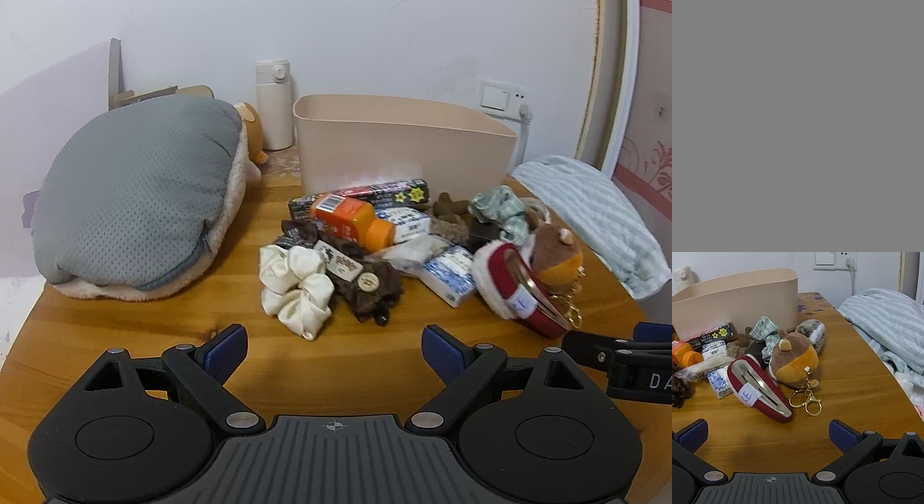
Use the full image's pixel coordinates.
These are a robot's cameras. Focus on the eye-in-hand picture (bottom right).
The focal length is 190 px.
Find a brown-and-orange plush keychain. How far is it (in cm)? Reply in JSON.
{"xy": [795, 356], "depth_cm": 22.1}
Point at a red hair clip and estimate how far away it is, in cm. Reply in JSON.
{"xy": [759, 390], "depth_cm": 23.3}
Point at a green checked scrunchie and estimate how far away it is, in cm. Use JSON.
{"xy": [766, 333], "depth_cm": 28.4}
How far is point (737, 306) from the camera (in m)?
0.339
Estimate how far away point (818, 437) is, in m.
0.206
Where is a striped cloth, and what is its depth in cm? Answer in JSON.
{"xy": [899, 330], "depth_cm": 36.2}
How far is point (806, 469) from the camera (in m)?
0.177
